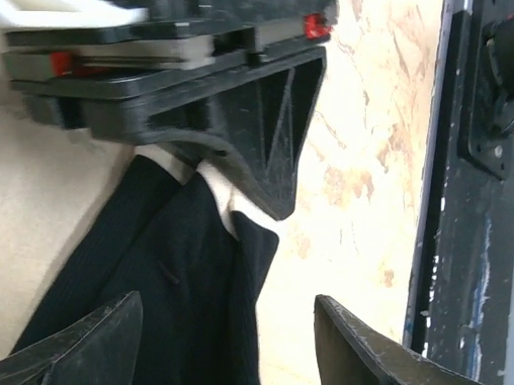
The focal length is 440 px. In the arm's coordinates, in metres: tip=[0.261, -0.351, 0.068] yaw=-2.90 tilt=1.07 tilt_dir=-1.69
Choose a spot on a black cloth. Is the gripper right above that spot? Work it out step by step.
Black cloth: at (158, 249)
Going straight down, the gripper lands at: (172, 298)
Gap right in the picture: about -0.008 m
Gap up in the picture: about 0.022 m
Picture right, in the arm's axes = (cos(yaw), sin(yaw)) = (cos(-2.90), sin(-2.90)) = (-0.971, -0.239)
Picture up, in the arm's axes = (-sin(yaw), cos(yaw)) = (0.239, -0.971)
Move = gap right * picture right + gap up * picture up = -0.008 * (-0.971, -0.239) + 0.022 * (0.239, -0.971) = (0.013, -0.019) m
New position = tip + move = (0.261, -0.351) + (0.013, -0.019) = (0.274, -0.370) m
Length of the move = sqrt(0.013^2 + (-0.019)^2) = 0.023 m
Lined up (within 0.02 m)? 0.023 >= 0.02, so no
